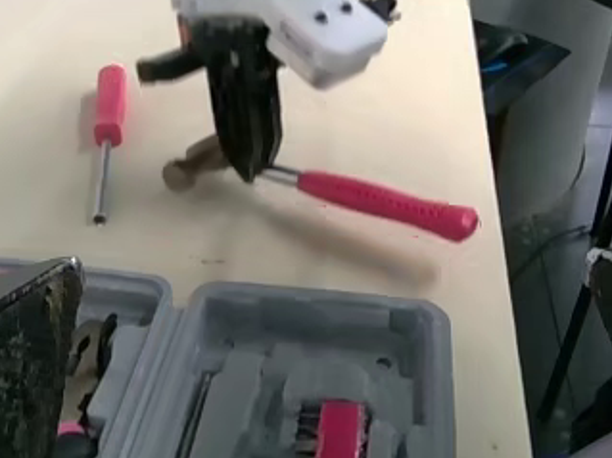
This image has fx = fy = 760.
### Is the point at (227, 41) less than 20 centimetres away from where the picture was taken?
No

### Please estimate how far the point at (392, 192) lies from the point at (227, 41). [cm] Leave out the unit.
12.1

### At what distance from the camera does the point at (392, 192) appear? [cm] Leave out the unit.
41.2

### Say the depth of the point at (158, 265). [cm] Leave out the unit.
39.1

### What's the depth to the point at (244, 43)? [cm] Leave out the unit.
36.3

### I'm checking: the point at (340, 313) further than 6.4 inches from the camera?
Yes

